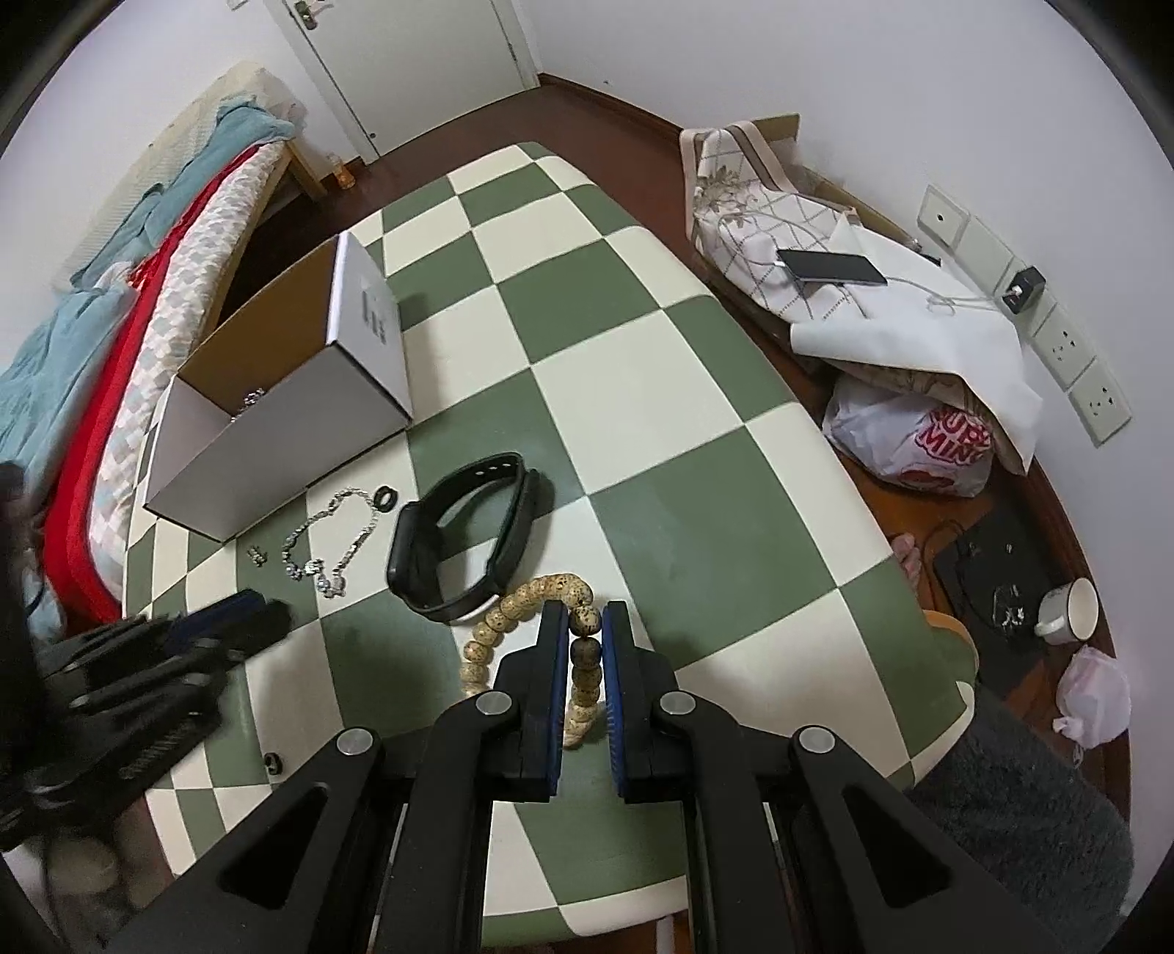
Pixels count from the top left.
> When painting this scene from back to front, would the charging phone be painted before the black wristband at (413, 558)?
Yes.
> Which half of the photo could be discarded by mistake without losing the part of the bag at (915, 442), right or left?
Left.
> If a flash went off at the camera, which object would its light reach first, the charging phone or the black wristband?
The black wristband.
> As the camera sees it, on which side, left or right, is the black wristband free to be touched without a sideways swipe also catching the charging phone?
Left.
